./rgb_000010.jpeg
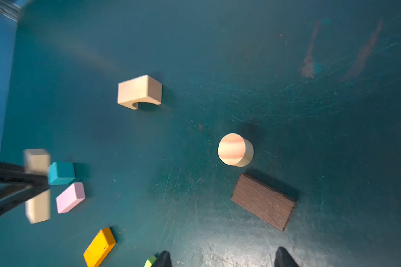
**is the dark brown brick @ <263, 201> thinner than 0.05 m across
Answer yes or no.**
Yes.

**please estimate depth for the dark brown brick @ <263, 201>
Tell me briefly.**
0.186 m from the camera.

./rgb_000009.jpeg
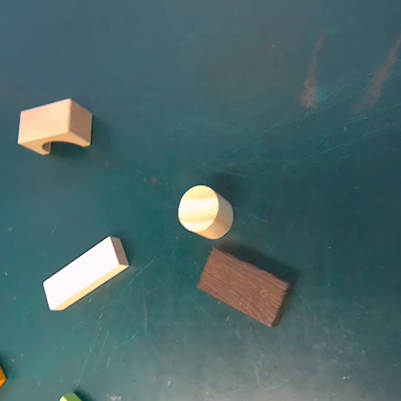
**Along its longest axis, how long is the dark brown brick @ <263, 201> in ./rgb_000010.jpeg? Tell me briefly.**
Around 0.058 m, longest side.

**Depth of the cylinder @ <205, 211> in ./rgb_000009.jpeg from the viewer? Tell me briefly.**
It's roughly 0.249 m from the lens.

